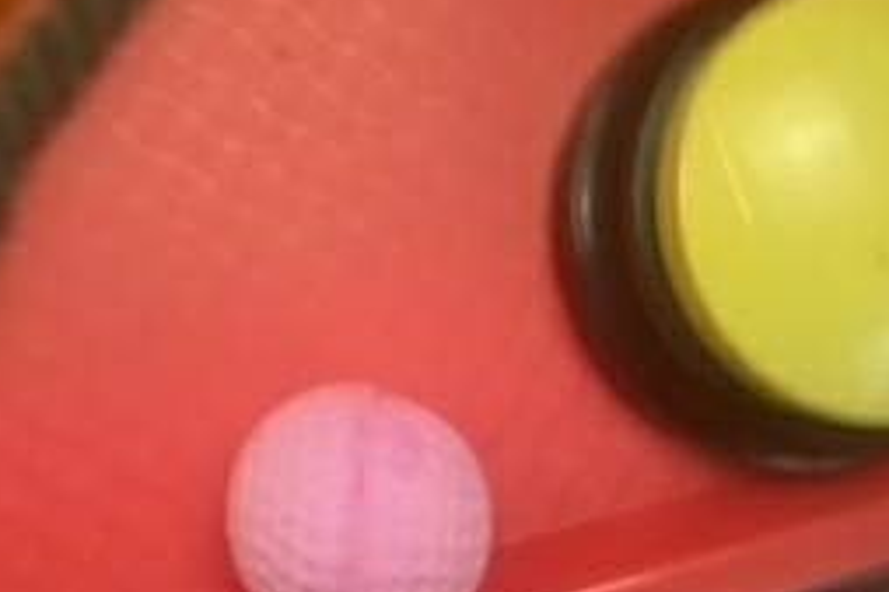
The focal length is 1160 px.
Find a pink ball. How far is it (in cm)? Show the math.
Pixel: (358, 495)
Endpoints: (236, 469), (482, 572)
Apparent span = sqrt((482 - 236)^2 + (572 - 469)^2) = 267 px
True span ≈ 4.0 cm
Depth = focal length * true span / apparent span = 1160 * 4.0 / 267 = 17.4 cm
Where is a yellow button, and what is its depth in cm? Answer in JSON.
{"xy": [869, 197], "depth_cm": 16.9}
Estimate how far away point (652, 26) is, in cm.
19.1
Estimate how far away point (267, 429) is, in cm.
17.7
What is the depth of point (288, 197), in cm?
19.8
